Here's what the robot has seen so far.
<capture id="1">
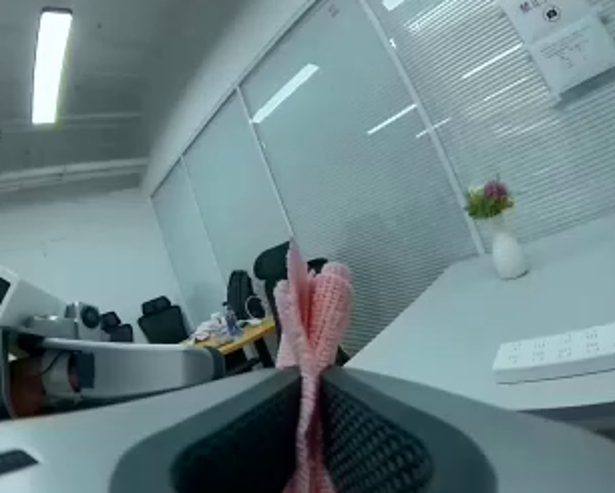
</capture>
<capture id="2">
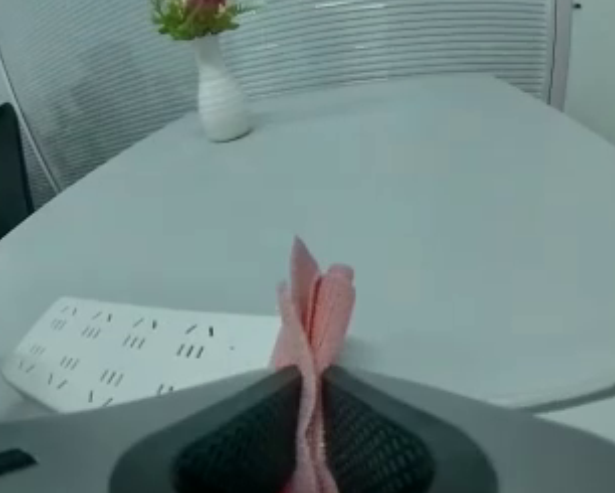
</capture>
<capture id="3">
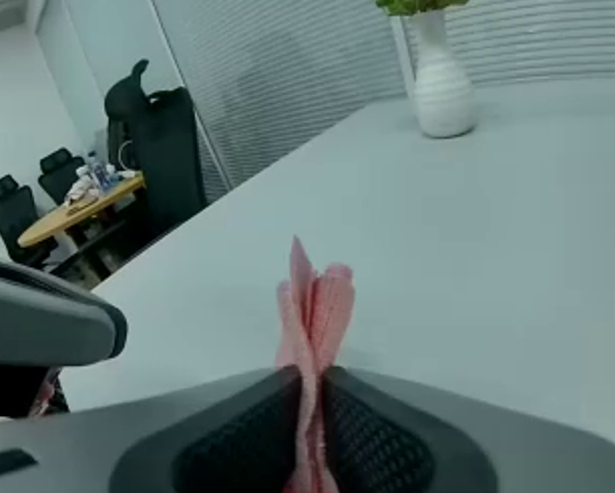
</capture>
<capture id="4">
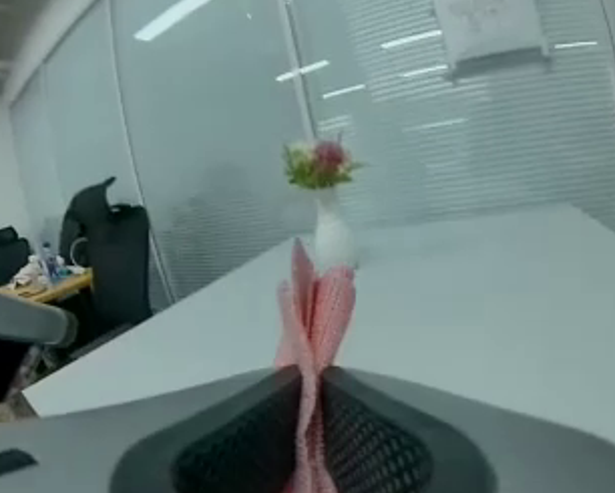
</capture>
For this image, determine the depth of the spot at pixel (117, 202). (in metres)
1.82

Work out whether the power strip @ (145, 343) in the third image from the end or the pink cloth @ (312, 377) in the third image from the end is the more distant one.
power strip

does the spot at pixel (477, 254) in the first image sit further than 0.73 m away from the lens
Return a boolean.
True

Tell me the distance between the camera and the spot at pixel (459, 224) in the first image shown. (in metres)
1.38

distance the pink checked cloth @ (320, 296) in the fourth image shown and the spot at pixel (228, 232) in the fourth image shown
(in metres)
1.43

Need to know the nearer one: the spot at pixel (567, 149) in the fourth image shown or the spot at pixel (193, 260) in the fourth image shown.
spot at pixel (567, 149) in the fourth image shown

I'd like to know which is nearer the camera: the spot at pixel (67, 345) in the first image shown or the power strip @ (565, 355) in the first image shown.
spot at pixel (67, 345) in the first image shown

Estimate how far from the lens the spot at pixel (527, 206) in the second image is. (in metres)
0.25

